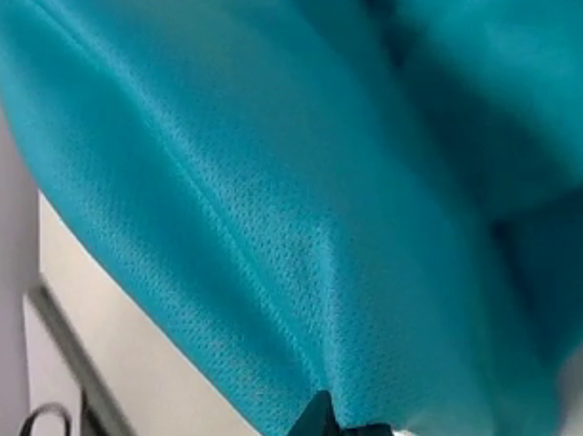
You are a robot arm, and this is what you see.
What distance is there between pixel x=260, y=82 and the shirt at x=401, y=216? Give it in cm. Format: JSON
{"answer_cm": 4.5}
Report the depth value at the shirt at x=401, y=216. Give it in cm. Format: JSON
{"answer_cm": 17.5}
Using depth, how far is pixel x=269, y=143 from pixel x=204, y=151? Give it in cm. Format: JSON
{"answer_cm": 1.4}
